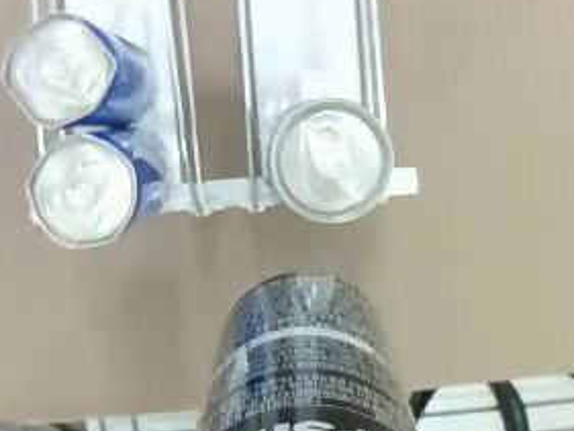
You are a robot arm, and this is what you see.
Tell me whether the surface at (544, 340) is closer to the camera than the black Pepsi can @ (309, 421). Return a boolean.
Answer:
False
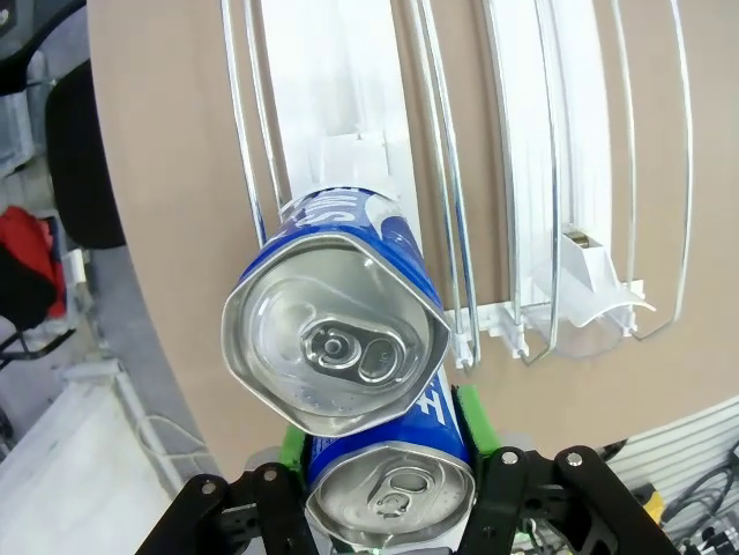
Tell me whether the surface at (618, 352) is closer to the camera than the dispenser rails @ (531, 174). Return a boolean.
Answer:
False
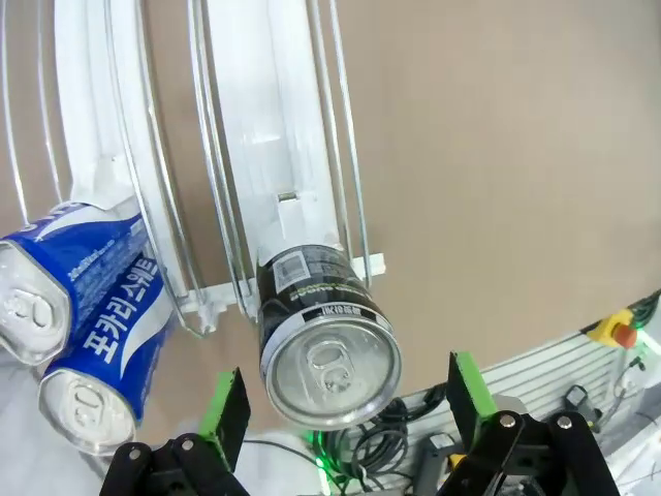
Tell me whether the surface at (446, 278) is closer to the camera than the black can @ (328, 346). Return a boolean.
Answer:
False
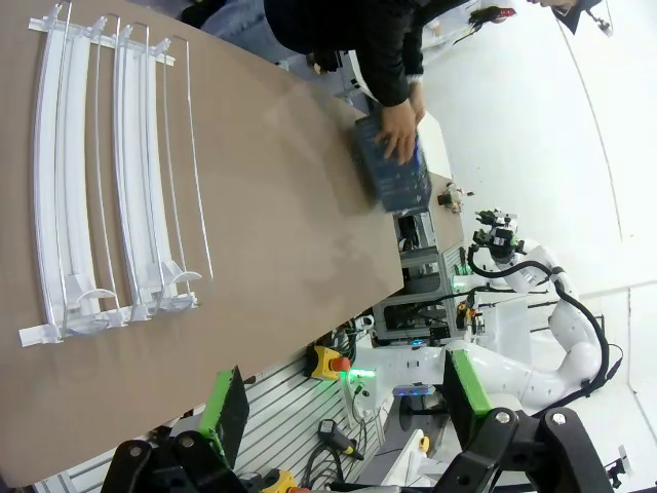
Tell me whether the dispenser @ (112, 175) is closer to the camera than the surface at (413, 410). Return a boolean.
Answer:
True
